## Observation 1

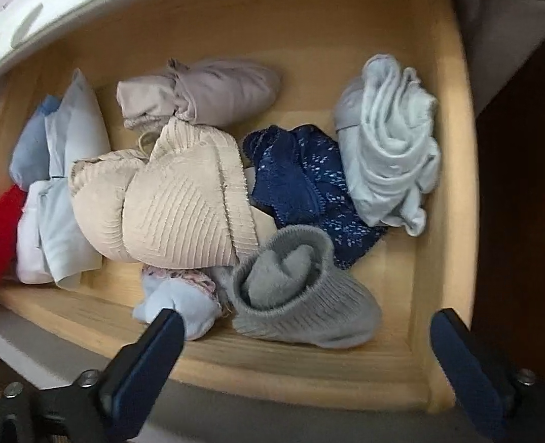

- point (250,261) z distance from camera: 14.5 cm.
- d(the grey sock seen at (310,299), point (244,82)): 14.2 cm.
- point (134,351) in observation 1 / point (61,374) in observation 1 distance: 10.4 cm.
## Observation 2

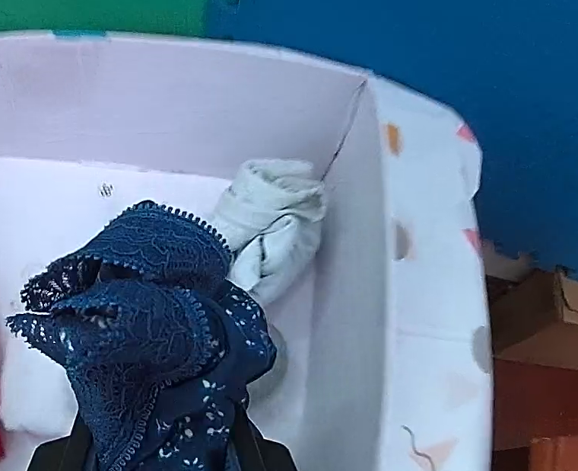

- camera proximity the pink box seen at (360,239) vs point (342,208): The pink box seen at (360,239).
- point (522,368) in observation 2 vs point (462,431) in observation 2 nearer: Point (462,431) in observation 2.
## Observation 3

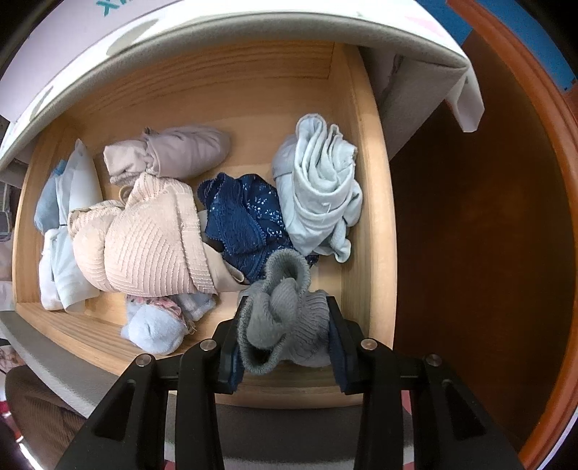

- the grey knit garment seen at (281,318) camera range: 8.4 cm.
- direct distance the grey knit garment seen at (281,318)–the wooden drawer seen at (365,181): 8.6 cm.
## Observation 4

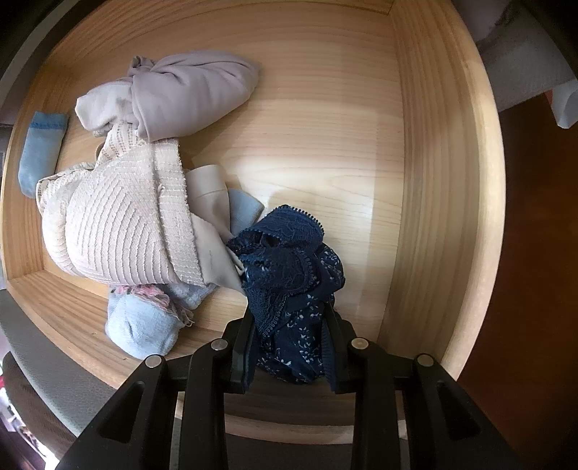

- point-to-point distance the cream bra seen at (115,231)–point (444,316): 14.7 cm.
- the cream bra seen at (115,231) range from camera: 8.3 cm.
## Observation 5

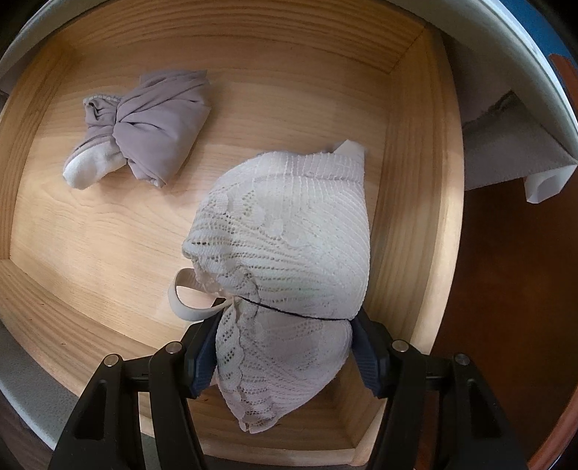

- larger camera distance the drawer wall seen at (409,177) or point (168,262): Point (168,262).
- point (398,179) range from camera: 13.5 cm.
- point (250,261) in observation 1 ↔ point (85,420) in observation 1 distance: 10.3 cm.
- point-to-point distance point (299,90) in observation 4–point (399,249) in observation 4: 12.7 cm.
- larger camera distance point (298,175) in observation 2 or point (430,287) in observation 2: Point (430,287) in observation 2.
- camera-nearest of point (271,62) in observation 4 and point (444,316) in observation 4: Point (444,316) in observation 4.
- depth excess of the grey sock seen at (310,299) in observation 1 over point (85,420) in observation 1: 7.6 cm.
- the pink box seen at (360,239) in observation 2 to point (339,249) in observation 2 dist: 3.5 cm.
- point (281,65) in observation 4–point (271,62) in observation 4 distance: 0.9 cm.
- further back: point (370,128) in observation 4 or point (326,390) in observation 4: Point (370,128) in observation 4.
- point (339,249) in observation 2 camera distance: 25.9 cm.
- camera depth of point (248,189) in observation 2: 22.0 cm.
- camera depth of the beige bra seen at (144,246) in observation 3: 11.7 cm.
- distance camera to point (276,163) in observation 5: 9.2 cm.
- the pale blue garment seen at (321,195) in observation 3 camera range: 10.8 cm.
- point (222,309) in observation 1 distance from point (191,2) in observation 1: 27.2 cm.
